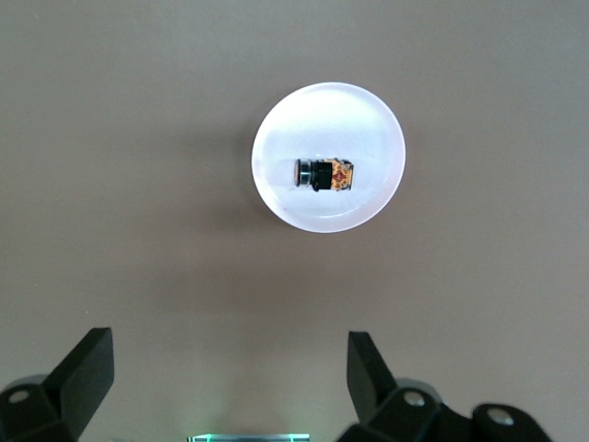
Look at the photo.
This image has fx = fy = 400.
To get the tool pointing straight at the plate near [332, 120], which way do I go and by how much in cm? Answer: 10.2 centimeters right / 11.2 centimeters up
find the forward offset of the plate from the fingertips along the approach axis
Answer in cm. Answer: 33.8 centimeters
